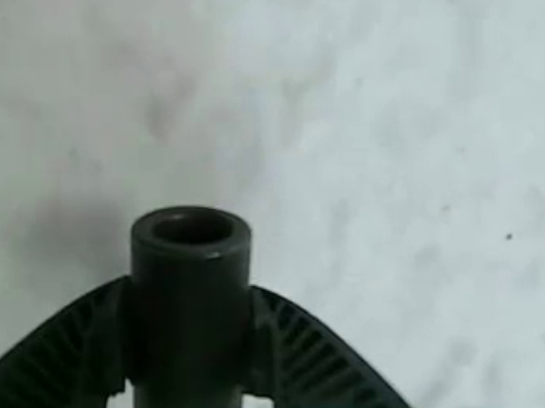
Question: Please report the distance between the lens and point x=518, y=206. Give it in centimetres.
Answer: Approx. 15.5 centimetres.

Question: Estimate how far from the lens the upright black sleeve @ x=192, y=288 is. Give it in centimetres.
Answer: Approx. 11.2 centimetres.

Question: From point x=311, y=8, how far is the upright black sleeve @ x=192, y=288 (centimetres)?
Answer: Approx. 6.2 centimetres.

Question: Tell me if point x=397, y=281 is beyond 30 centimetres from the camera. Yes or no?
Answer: No.

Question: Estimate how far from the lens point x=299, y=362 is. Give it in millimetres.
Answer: Approx. 109 millimetres.

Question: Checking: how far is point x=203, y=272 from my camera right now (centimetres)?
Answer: Approx. 11.2 centimetres.

